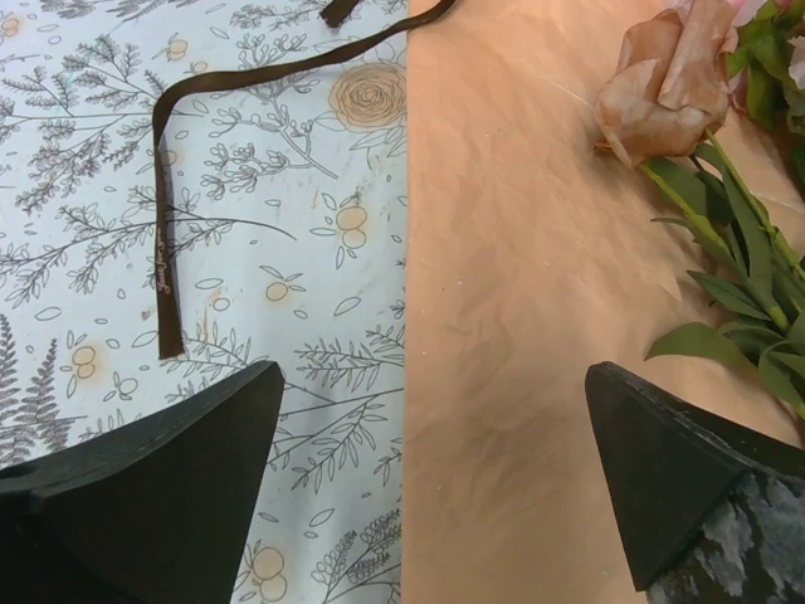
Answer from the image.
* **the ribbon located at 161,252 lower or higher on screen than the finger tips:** higher
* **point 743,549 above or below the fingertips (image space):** below
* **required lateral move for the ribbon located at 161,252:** left
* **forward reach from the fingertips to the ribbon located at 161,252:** 7.9 cm
